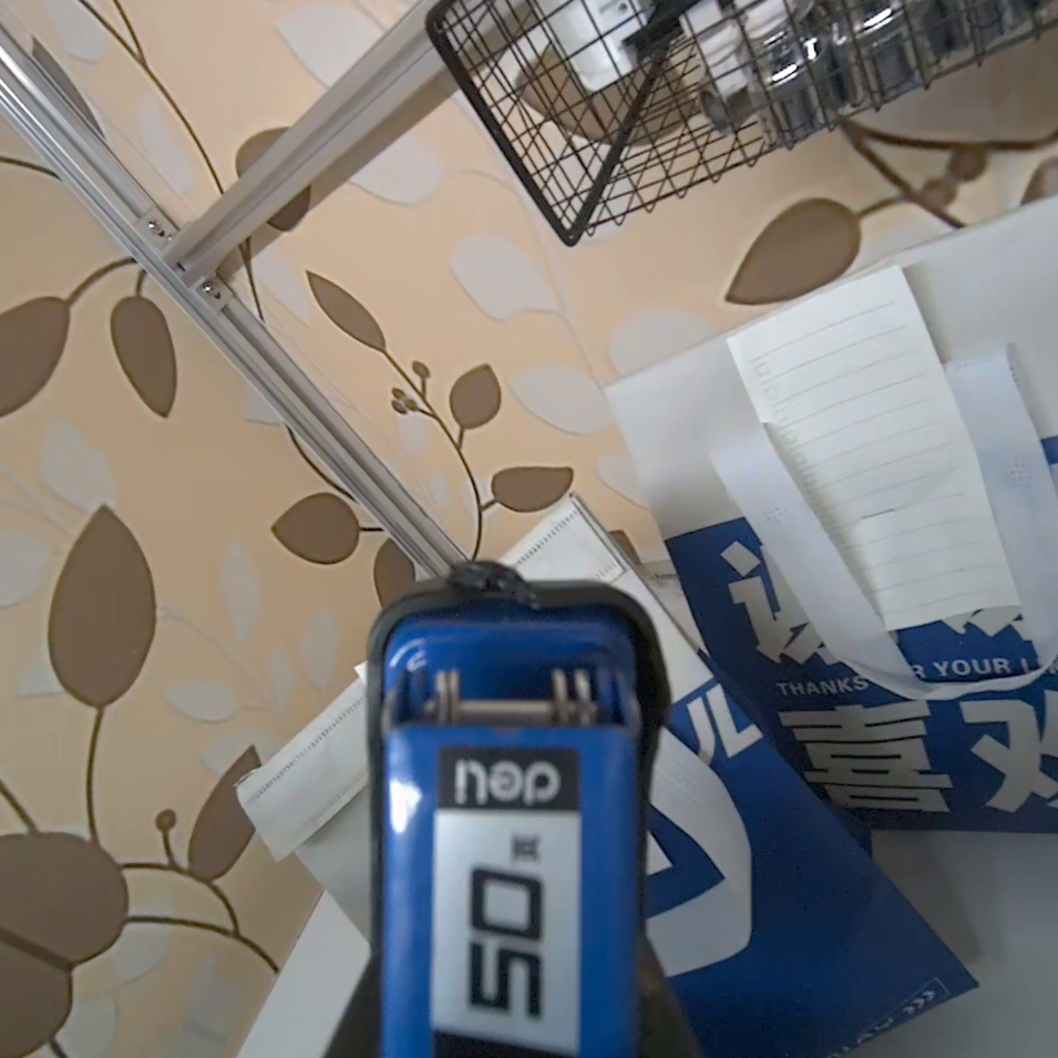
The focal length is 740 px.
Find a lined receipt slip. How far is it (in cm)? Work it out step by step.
Position in the image: (842, 367)
Opposite edges: (810, 296), (944, 617)
Span in pixels = sqrt((944 - 810)^2 + (617 - 296)^2) = 348 px
Actual span: about 13.8 cm
Depth = focal length * actual span / span in pixels = 740 * 13.8 / 348 = 29.3 cm
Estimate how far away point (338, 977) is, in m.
0.616
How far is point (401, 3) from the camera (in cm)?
42.9
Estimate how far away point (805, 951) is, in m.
0.320
